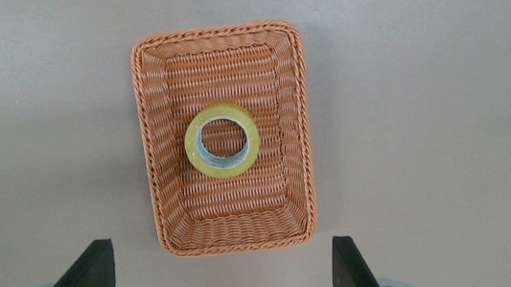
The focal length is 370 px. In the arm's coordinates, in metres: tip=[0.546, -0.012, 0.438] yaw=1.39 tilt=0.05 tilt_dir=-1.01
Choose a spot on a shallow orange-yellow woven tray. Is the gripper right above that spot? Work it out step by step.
Shallow orange-yellow woven tray: pixel (248, 64)
Spot straight below the gripper: (249, 104)
Offset right in the picture: about 0.001 m
Offset up in the picture: about 0.063 m
Picture right, in the arm's axes = (cos(yaw), sin(yaw)) = (cos(1.39), sin(1.39)) = (0.180, 0.984)
Picture up, in the arm's axes = (-sin(yaw), cos(yaw)) = (-0.984, 0.180)
Move = offset right * picture right + offset up * picture up = 0.001 * (0.180, 0.984) + 0.063 * (-0.984, 0.180) = (-0.062, 0.012) m
Goal = tip + move = (0.546, -0.012) + (-0.062, 0.012) = (0.484, 0.000) m
Distance to move = sqrt((-0.062)^2 + 0.012^2) = 0.063 m
Lined up (within 0.02 m)? 0.063 >= 0.02, so no
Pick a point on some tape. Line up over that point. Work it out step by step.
Tape: pixel (214, 165)
Spot straight below the gripper: (249, 104)
Offset right in the picture: about -0.053 m
Offset up in the picture: about -0.087 m
Picture right, in the arm's axes = (cos(yaw), sin(yaw)) = (cos(1.39), sin(1.39)) = (0.180, 0.984)
Picture up, in the arm's axes = (-sin(yaw), cos(yaw)) = (-0.984, 0.180)
Move = offset right * picture right + offset up * picture up = -0.053 * (0.180, 0.984) + (-0.087) * (-0.984, 0.180) = (0.076, -0.068) m
Goal = tip + move = (0.546, -0.012) + (0.076, -0.068) = (0.622, -0.080) m
Distance to move = sqrt(0.076^2 + (-0.068)^2) = 0.102 m
Lined up to begin with (within 0.02 m)? 0.102 >= 0.02, so no
